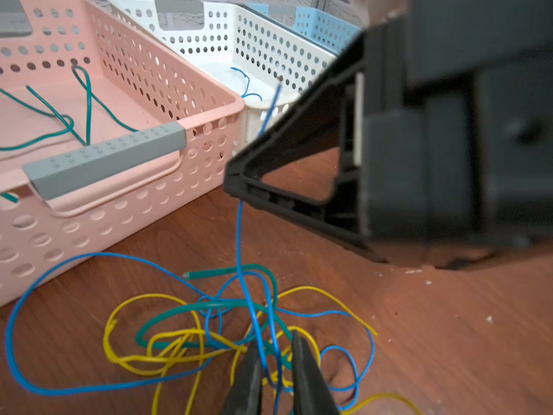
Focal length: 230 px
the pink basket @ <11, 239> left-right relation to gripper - left
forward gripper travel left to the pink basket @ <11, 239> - 39 mm
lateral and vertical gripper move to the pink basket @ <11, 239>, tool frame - 139 mm to the left / 22 mm up
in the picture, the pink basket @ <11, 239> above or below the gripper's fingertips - above
